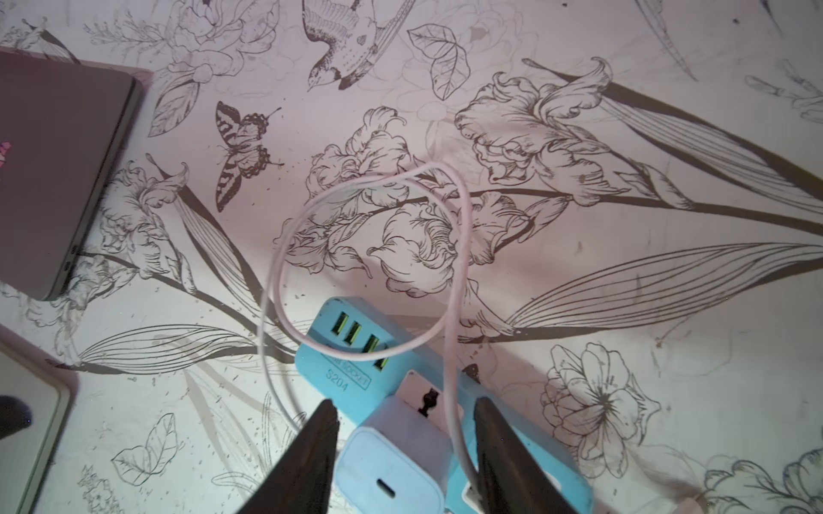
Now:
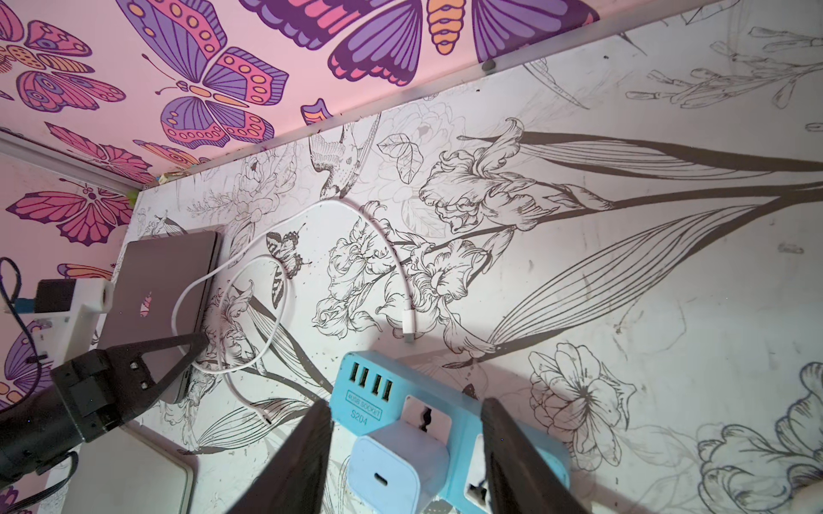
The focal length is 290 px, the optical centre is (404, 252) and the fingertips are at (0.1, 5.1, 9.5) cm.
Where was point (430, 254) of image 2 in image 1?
[454, 200]
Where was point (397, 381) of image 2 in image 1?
[399, 349]
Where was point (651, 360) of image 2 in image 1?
[685, 382]
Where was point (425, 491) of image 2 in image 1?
[440, 507]
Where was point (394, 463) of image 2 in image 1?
[406, 470]
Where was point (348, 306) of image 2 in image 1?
[330, 236]
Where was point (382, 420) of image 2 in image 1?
[370, 391]
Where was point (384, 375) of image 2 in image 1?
[381, 338]
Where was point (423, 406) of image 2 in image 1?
[429, 387]
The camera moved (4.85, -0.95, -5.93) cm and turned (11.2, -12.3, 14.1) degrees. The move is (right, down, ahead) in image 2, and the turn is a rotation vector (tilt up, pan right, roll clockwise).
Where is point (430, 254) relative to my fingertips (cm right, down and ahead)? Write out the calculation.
Same point in image 1: (454, 200)
Lens distortion: small
Without the rotation = (454, 200) rotated by (-11.2, 12.3, -14.1) degrees = (511, 237)
Parallax in x = 511 − 430 = 81 px
Pixels from centre = 511 − 404 = 107 px
Depth = (focal length × move right − pixels from centre × move ahead) / parallax = (290 × 4.85 − 107 × (-5.93)) / 81 = (1406.5 − (-634.51)) / 81 = 2041.01 / 81 = 25.2 cm
Right of the camera = (x − centre x) × depth / focal length = (430 − 404) × 25.2 / 290 = 2.3 cm
Down from the camera = (y − centre y) × depth / focal length = (254 − 252) × 25.2 / 290 = 0.2 cm
From the fingertips = (right, down, depth) − fingertips = (2.3, 0.2, 25.2) − (0.1, 5.1, 9.5) = (2.2, -4.9, 15.7) cm
Between the fingers? no
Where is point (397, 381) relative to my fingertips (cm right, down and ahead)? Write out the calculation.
Same point in image 1: (399, 349)
Lens distortion: small
Without the rotation = (399, 349) rotated by (-11.2, 12.3, -14.1) degrees = (499, 411)
Parallax in x = 499 − 397 = 102 px
Pixels from centre = 499 − 404 = 95 px
Depth = (focal length × move right − pixels from centre × move ahead) / parallax = (290 × 4.85 − 95 × (-5.93)) / 102 = (1406.5 − (-563.35)) / 102 = 1969.85 / 102 = 19.3 cm
Right of the camera ≈ -0.4 cm
Down from the camera ≈ 8.0 cm
From the fingertips = (right, down, depth) − fingertips = (-0.4, 8.0, 19.3) − (0.1, 5.1, 9.5) = (-0.5, 2.9, 9.8) cm
Between the fingers? no
